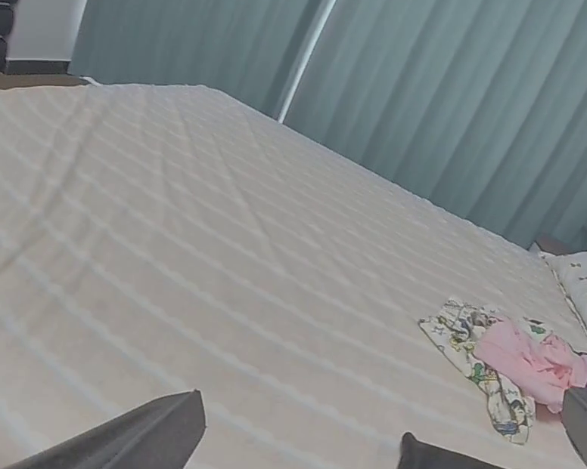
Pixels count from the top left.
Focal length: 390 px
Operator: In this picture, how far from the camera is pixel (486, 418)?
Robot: about 0.54 metres
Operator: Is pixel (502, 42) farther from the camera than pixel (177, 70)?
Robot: no
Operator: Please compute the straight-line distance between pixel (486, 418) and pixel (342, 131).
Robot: about 1.56 metres
